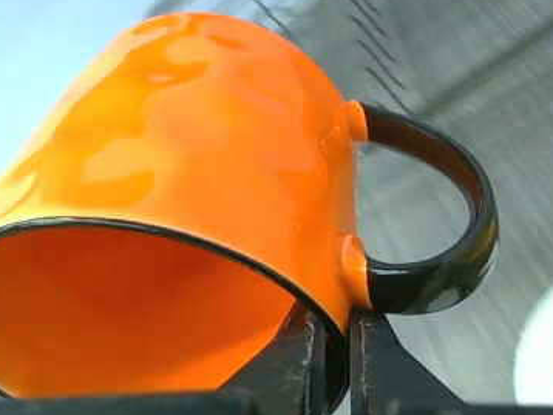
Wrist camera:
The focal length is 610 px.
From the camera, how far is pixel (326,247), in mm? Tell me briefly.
Approximately 124 mm.
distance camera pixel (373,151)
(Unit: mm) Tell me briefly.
Somewhere near 487 mm.
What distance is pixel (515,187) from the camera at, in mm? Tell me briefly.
393 mm or so.
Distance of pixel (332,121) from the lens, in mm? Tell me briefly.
Roughly 154 mm from the viewpoint.
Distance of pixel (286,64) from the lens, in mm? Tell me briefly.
Approximately 152 mm.
